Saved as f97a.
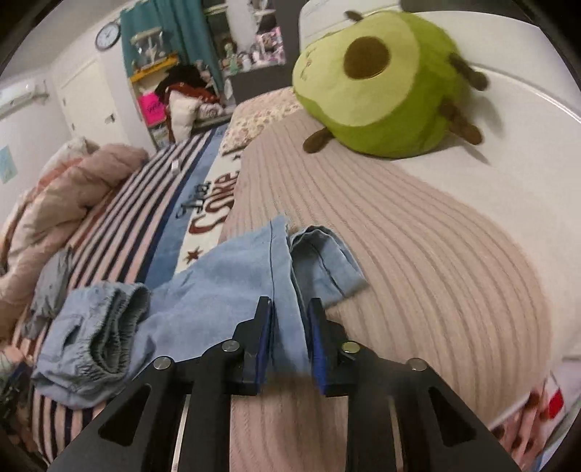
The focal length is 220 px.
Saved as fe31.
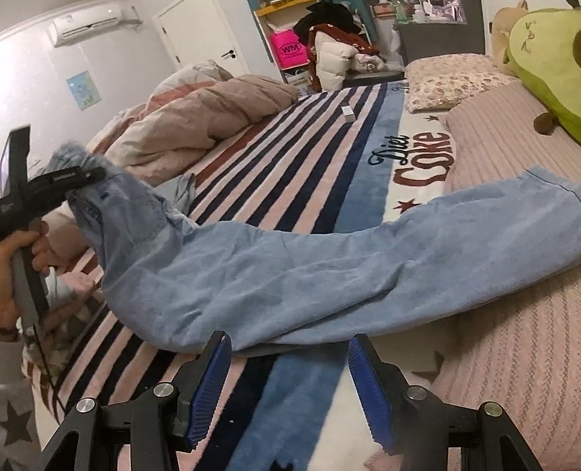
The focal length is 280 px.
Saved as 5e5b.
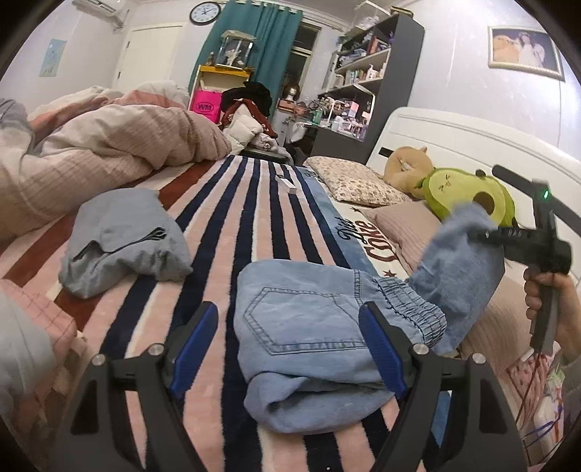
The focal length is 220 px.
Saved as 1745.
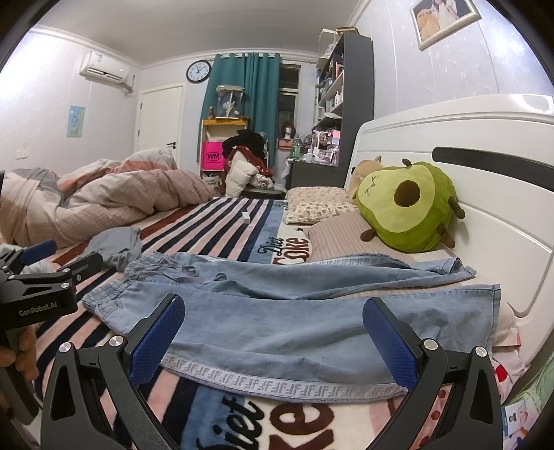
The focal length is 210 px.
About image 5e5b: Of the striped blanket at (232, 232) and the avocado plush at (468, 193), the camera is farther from the avocado plush.
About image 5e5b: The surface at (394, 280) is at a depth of 12 inches.
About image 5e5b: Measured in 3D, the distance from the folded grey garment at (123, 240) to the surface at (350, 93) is 89 inches.
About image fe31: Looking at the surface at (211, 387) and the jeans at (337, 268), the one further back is the jeans at (337, 268).
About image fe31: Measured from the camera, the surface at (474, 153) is 12 inches away.
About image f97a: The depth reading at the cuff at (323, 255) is 6 inches.
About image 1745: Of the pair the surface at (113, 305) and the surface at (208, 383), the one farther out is the surface at (113, 305).
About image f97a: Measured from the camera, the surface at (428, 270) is 5 inches away.
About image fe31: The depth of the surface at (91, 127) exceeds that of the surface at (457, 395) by 74 inches.
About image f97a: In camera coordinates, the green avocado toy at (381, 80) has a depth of 9 inches.
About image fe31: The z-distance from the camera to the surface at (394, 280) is 8 inches.
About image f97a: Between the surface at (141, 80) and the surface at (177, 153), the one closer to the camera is the surface at (177, 153).
